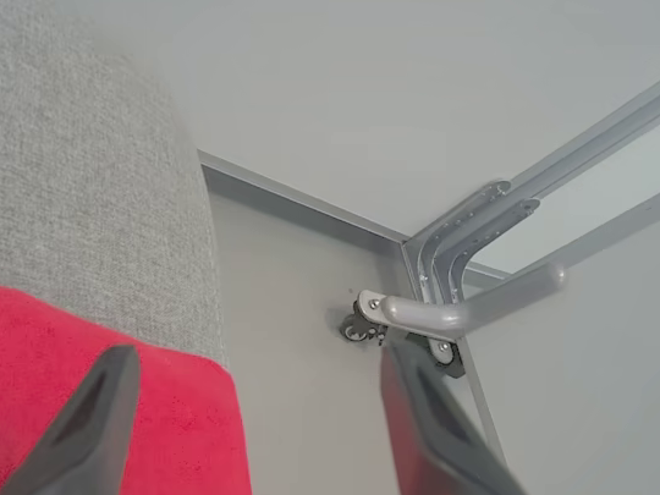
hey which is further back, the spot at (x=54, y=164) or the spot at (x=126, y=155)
spot at (x=126, y=155)
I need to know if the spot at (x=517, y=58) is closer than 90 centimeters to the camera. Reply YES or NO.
YES
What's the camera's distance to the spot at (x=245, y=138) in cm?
69.8
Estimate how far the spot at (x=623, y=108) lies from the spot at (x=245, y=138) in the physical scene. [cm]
44.3
